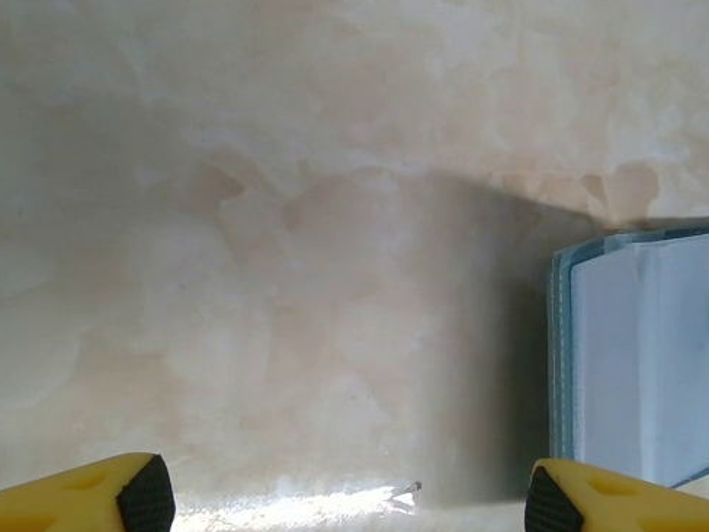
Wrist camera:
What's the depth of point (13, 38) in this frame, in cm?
It's roughly 12.4 cm from the lens.
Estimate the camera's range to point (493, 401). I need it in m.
Its depth is about 0.191 m.
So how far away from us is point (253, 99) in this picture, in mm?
148 mm or so.
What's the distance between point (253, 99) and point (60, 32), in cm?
Around 4.6 cm.
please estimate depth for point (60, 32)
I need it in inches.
The camera is 5.0 in from point (60, 32).
